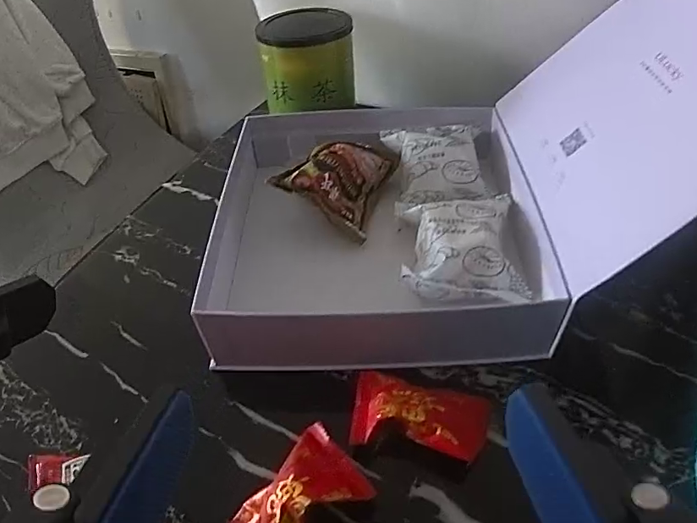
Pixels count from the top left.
Operator: Quick one: depth of the brown snack packet? Round it.
Robot: Looks like 40 cm.
Operator: What's the grasp width for the green tea tin? Round it.
Robot: The green tea tin: about 8 cm.
Operator: How far does the open white box at pixel (388, 342) sit from the green tea tin at pixel (305, 58)? Round it.
Robot: About 25 cm, straight-line.
Operator: Can you tell how far the green tea tin is from the camera? Round it.
Robot: The camera is 41 cm from the green tea tin.
